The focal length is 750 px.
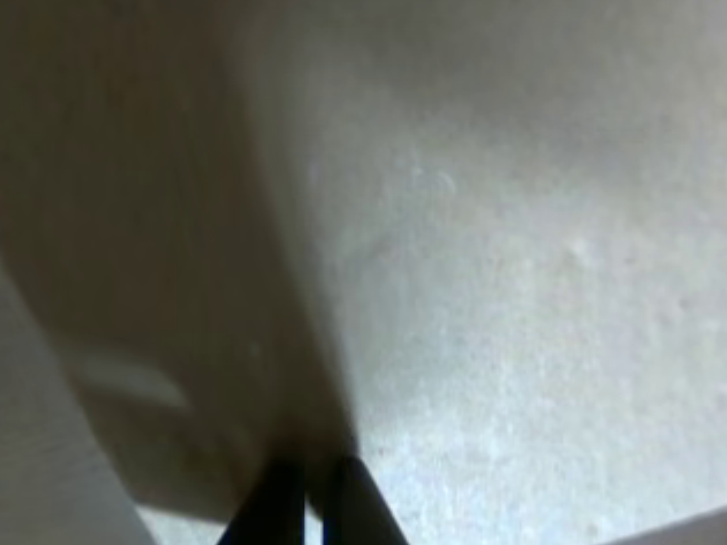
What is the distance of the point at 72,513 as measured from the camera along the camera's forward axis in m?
0.224

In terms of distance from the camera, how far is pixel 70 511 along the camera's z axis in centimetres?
22.3

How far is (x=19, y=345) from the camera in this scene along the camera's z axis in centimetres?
18.8

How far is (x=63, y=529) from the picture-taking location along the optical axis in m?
0.227
